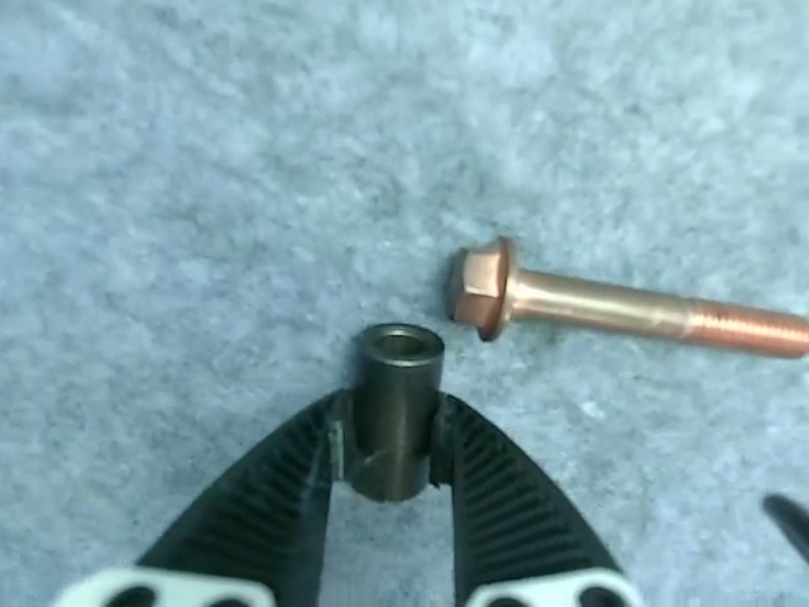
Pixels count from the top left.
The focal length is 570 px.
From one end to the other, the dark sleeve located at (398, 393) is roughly 1.4 inches.
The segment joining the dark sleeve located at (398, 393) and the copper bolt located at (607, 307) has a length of 1.7 inches.
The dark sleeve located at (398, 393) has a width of 0.6 inches.
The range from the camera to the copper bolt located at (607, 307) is 4.3 inches.
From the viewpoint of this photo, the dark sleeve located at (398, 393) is 4.2 inches away.
